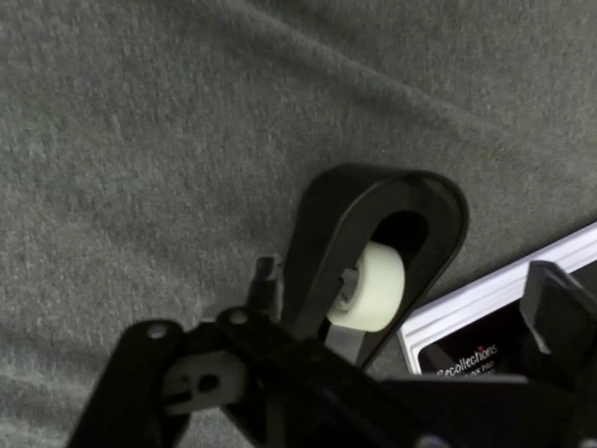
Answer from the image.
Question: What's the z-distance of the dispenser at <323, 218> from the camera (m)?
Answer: 0.208 meters.

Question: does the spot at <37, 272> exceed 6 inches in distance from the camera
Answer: Yes.

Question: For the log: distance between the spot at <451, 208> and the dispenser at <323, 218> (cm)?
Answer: 5.8 centimeters.

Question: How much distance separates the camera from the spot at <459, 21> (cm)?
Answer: 24.4 centimeters.

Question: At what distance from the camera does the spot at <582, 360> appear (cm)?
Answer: 12.4 centimeters.

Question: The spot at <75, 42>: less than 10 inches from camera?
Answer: Yes.

